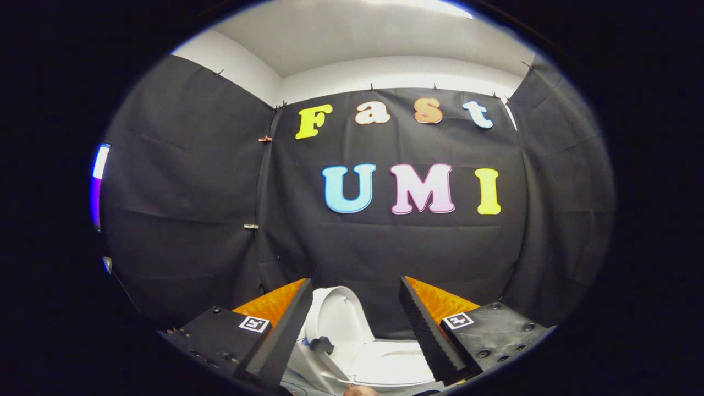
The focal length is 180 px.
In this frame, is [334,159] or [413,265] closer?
[413,265]

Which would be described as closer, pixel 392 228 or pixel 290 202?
pixel 392 228

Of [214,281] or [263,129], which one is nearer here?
[214,281]

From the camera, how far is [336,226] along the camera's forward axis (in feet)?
3.389

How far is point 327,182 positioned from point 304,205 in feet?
0.728

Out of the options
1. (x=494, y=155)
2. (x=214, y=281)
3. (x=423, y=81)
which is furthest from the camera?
(x=423, y=81)

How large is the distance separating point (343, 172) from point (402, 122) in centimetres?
59.5

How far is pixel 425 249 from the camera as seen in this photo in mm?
902

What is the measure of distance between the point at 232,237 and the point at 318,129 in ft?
3.612

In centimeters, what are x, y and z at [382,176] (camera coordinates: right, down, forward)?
(15.1, -19.9, 105.8)

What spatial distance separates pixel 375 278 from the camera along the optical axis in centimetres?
95.2

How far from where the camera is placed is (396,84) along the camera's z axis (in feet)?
4.098

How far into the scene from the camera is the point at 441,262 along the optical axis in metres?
0.873

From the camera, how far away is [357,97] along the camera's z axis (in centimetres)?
127.1

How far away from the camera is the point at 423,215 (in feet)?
3.083

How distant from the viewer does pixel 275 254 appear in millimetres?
1123

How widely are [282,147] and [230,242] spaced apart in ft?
3.015

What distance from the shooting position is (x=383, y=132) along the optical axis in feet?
3.757

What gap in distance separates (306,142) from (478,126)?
4.328ft

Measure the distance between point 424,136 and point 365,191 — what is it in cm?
59.3

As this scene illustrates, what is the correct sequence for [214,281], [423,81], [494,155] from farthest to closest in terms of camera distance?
[423,81] → [494,155] → [214,281]

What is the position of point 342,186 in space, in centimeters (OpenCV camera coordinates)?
(-9.0, -13.0, 109.2)

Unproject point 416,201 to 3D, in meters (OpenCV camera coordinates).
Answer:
(0.329, -0.027, 0.971)
